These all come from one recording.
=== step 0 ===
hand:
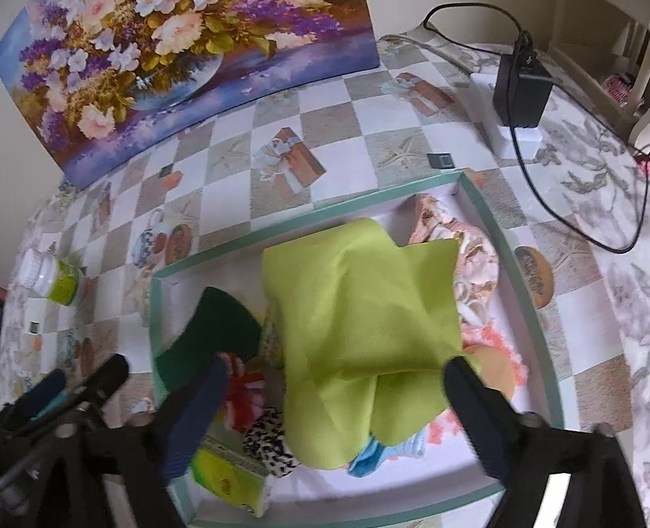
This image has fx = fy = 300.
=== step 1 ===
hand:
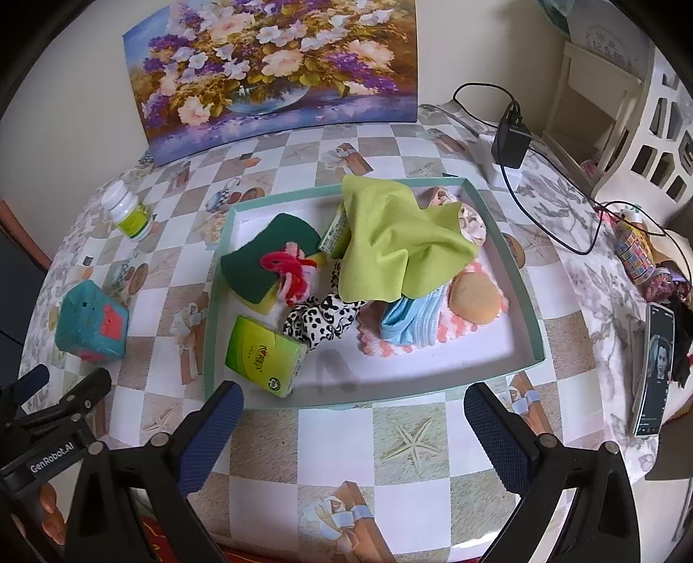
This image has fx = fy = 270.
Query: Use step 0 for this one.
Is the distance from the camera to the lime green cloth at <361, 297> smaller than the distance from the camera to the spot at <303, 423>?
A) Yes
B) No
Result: B
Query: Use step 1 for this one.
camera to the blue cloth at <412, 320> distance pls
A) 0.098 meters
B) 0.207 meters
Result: B
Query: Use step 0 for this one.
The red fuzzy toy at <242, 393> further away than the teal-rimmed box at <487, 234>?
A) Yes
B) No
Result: B
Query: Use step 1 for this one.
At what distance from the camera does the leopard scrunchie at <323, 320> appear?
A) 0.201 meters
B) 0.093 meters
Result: A
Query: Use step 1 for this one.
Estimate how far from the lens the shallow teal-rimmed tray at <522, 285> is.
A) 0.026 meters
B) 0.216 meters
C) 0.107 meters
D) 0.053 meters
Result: B
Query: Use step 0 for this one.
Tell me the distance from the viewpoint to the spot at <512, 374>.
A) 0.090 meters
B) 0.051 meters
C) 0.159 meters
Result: C
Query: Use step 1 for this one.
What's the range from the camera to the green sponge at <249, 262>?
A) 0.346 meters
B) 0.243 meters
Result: B
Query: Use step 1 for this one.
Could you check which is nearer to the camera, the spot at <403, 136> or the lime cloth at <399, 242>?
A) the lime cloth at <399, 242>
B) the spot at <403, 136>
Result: A
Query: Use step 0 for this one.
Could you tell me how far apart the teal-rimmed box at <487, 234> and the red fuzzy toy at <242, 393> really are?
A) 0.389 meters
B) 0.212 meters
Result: B
